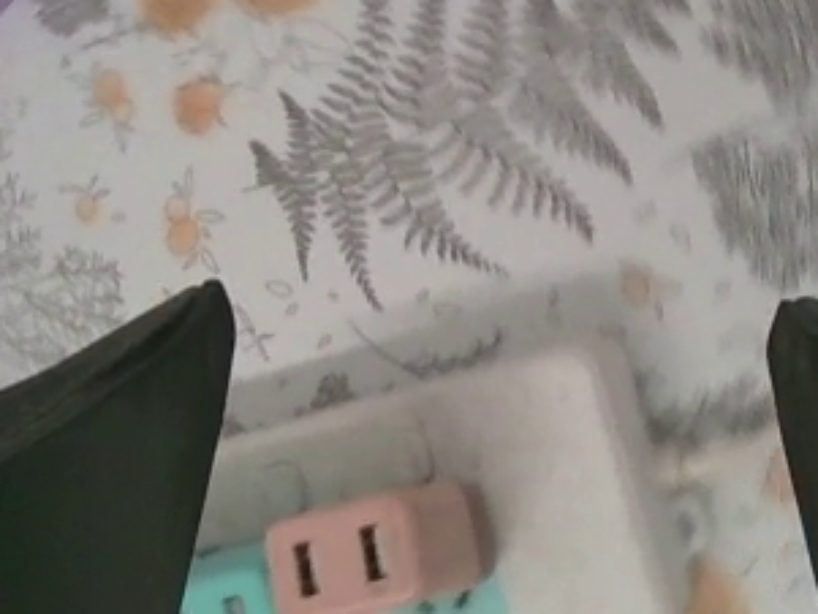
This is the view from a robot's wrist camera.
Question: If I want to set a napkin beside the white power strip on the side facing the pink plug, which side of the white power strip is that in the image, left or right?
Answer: left

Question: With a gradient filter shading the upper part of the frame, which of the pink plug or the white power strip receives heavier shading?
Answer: the white power strip

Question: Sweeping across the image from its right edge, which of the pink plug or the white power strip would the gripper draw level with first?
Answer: the white power strip

